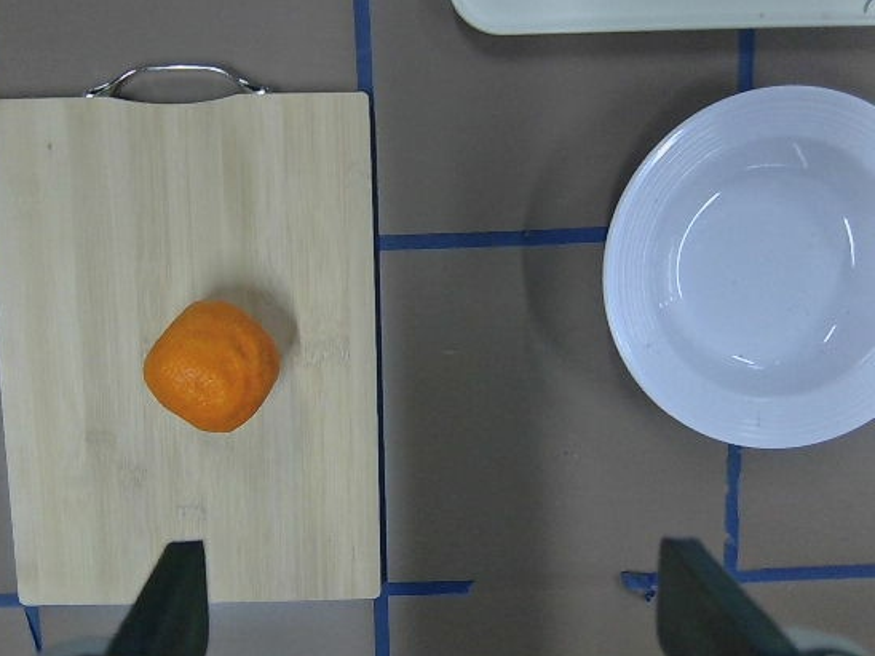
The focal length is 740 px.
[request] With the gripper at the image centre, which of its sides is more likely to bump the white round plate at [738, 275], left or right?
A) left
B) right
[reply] B
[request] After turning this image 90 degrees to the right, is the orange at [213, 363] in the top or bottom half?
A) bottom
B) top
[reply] B
